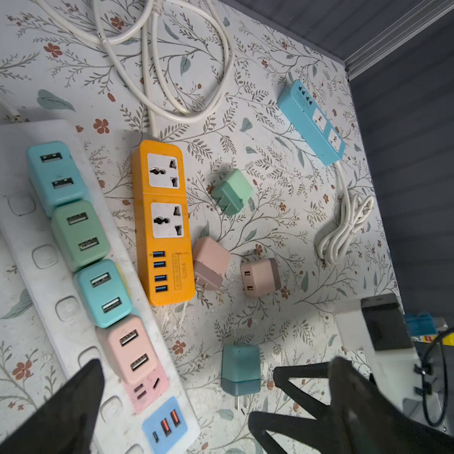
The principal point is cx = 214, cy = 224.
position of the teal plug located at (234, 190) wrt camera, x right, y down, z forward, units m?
(0.024, -0.043, 0.325)

